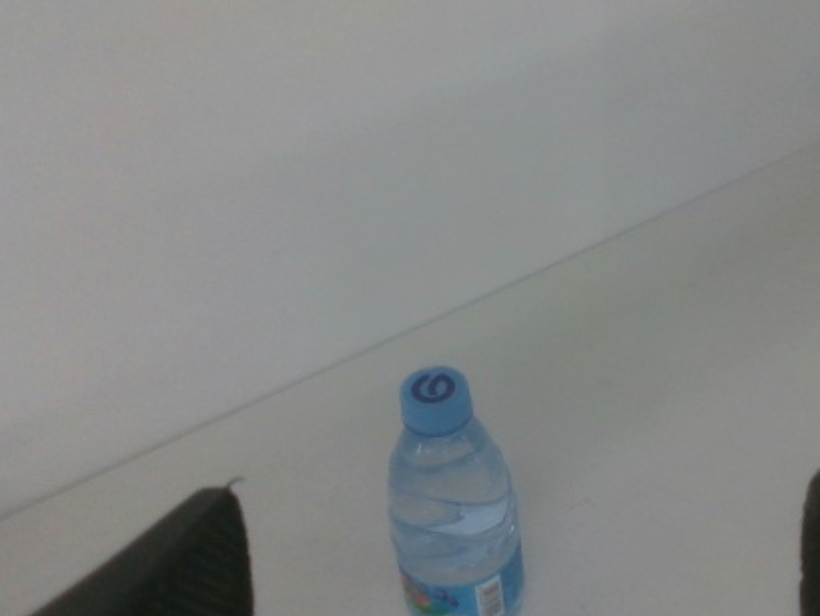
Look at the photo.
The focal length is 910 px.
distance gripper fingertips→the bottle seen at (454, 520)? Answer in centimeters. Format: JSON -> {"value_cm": 30.7}
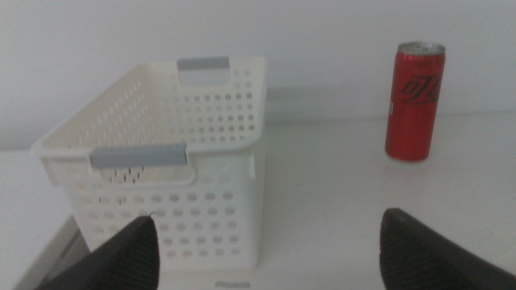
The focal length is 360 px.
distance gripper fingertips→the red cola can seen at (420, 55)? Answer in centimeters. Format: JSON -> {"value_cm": 36.8}
